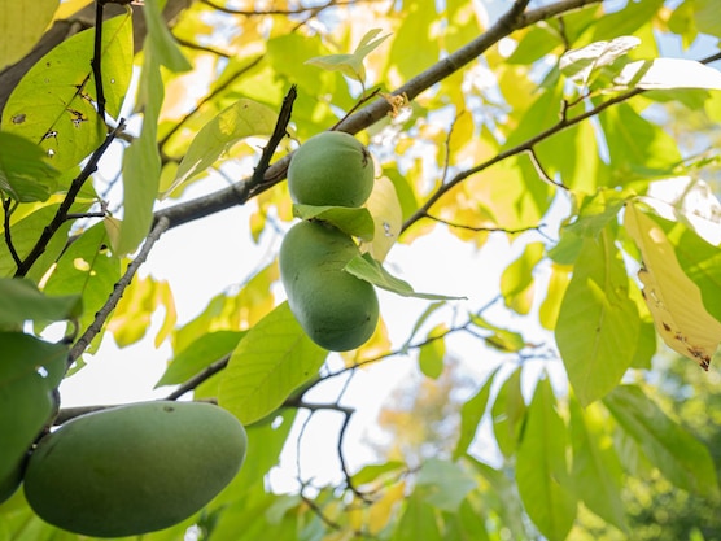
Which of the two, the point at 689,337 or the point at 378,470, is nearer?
the point at 689,337

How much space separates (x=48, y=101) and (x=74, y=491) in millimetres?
376

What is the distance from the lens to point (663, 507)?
870 centimetres

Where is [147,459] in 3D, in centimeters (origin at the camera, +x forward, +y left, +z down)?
(40, 13, 11)

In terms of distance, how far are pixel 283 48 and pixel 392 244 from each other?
633 mm

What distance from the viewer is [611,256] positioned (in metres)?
0.87

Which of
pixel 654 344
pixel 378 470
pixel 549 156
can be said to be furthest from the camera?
pixel 378 470

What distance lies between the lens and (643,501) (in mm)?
8768

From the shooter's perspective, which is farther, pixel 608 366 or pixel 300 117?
pixel 300 117

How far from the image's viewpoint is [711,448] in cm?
853

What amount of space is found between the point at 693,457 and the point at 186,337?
3.23 feet

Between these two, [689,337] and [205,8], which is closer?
[689,337]

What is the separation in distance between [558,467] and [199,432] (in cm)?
94

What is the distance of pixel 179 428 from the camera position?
0.42 meters

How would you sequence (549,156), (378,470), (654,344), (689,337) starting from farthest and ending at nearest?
(378,470)
(549,156)
(654,344)
(689,337)

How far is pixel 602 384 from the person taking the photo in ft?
2.69

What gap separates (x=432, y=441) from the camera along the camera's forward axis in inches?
420

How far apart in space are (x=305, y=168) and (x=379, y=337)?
85 centimetres

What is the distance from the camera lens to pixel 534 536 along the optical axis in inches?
115

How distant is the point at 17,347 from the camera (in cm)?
35

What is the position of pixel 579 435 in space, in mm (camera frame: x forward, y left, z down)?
(1294, -418, 315)

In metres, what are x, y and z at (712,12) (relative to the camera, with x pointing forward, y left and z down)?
(0.91, -0.47, -0.35)

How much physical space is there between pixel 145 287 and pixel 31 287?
103cm
